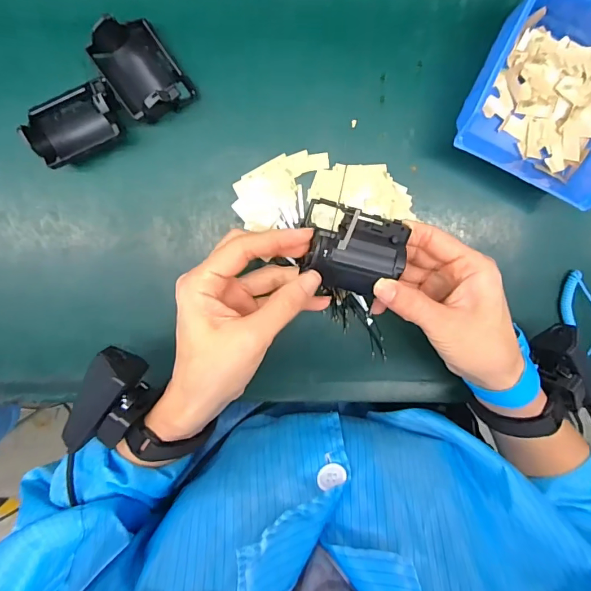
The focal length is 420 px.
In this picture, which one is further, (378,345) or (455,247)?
(378,345)

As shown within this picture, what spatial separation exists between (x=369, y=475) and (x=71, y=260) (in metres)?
0.302

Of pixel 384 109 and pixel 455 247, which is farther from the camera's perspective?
pixel 384 109

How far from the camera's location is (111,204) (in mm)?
362

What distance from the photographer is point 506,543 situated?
276mm

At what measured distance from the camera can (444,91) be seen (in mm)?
353

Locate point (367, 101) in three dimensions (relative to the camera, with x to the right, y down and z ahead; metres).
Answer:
(0.061, -0.164, 0.356)

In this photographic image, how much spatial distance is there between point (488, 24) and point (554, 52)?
5.7 cm

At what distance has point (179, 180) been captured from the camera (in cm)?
36.1

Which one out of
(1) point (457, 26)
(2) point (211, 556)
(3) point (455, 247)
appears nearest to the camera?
(2) point (211, 556)

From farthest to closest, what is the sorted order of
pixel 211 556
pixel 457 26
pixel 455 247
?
pixel 457 26
pixel 455 247
pixel 211 556

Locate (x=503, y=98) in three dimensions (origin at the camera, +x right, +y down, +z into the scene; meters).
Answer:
(0.174, -0.164, 0.352)

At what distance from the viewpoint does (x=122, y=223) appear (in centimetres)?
36.3

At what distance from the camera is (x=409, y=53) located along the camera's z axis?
348 millimetres

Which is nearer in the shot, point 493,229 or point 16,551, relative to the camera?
point 16,551

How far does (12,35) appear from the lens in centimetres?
34.7

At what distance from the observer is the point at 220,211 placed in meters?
0.365

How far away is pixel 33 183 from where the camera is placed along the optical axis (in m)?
0.358

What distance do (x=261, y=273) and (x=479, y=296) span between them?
5.73 inches

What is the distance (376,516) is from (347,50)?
1.156ft

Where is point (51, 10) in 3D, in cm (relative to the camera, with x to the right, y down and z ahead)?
(-19.8, -23.1, 34.2)

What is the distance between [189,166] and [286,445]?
24.1cm

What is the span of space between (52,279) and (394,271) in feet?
0.975
